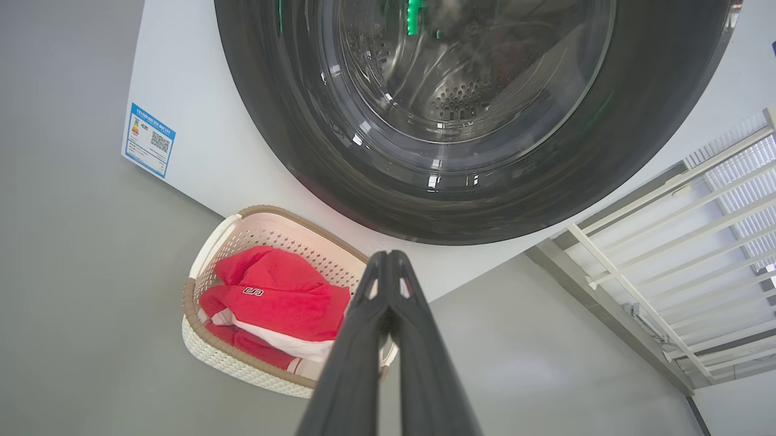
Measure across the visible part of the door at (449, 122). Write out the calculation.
Physical span ≈ 43.6 cm
Edges: (254, 122), (682, 122)
Span in the image = 682 − 254 = 428 px
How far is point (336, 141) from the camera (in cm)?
35.8
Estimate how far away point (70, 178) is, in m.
0.415
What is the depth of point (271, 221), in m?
0.457
